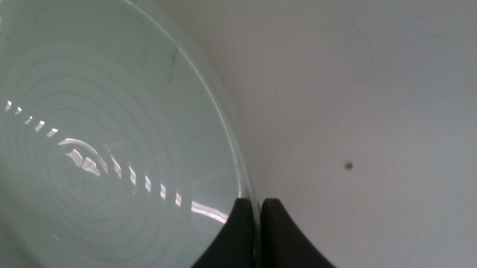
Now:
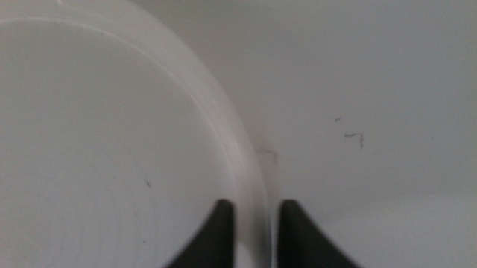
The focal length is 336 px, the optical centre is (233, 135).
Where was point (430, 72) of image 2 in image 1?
out of view
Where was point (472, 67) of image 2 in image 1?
out of view
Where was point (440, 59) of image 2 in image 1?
out of view
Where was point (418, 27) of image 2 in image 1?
out of view
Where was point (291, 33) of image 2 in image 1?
out of view
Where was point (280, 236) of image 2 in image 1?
on the gripper
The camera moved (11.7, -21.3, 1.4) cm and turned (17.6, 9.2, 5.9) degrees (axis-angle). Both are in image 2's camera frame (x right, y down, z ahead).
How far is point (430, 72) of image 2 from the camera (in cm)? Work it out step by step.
Match in image 1: out of view, so can't triangulate
Estimated depth: about 12.7 cm
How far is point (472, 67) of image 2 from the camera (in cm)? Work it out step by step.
Match in image 1: out of view, so can't triangulate
Estimated depth: about 12.6 cm
